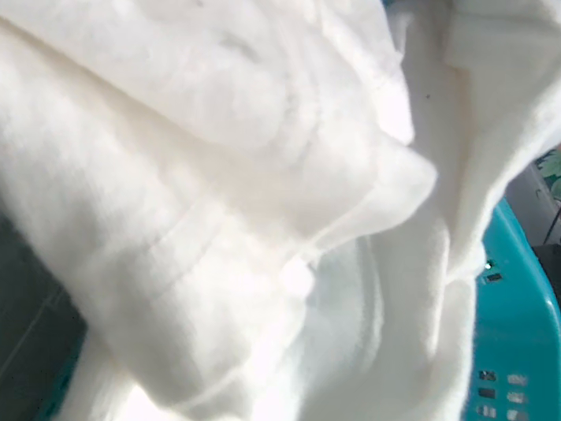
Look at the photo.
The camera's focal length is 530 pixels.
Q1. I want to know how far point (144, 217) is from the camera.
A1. approx. 3.1 inches

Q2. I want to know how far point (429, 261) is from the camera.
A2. approx. 8.2 inches

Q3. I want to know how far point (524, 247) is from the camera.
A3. approx. 14.1 inches

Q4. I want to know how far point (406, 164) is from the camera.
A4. approx. 4.9 inches

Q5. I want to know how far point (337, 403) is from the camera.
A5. approx. 6.9 inches

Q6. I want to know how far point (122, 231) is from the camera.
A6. approx. 3.1 inches

